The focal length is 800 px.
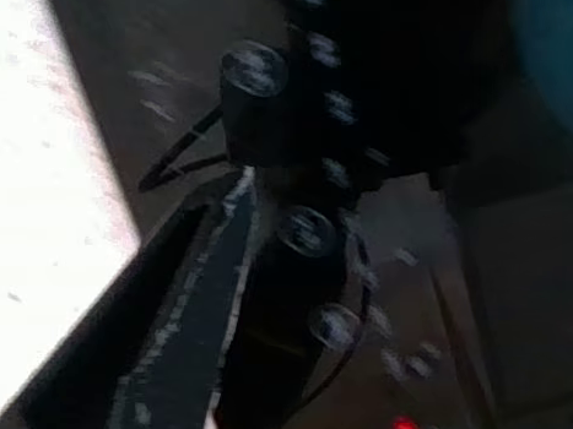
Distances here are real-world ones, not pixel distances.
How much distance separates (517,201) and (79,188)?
117 millimetres

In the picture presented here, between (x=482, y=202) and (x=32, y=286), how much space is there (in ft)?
0.41

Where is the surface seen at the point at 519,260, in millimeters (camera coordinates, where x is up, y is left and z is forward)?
(-13, -67, 222)

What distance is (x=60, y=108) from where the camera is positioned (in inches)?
8.44

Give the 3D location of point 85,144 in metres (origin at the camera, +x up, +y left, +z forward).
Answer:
(0.018, 0.050, 0.217)

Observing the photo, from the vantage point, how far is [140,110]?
0.21 meters

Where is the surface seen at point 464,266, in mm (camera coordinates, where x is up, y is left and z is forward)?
(-15, -51, 223)

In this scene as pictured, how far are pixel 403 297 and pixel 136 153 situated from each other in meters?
0.08

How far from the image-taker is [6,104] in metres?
0.22

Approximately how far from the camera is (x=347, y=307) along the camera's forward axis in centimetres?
22.8

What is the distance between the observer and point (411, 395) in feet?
0.78

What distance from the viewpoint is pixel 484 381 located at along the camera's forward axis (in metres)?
0.23

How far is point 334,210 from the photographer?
21.8 cm

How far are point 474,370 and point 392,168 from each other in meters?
0.07

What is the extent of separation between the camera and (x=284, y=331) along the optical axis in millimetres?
231

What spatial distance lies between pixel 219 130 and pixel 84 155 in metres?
0.04

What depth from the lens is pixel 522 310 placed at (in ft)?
0.75
